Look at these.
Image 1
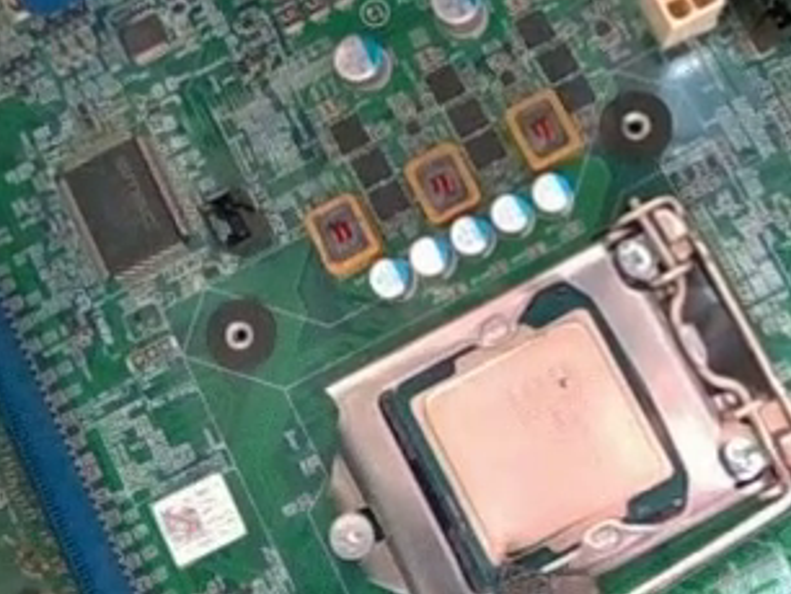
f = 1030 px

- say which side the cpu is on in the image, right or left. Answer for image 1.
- Right.
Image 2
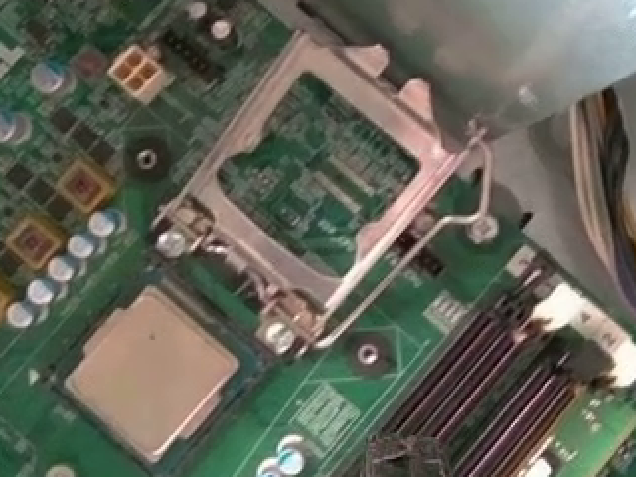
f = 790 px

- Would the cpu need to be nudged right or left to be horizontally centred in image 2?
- Right.
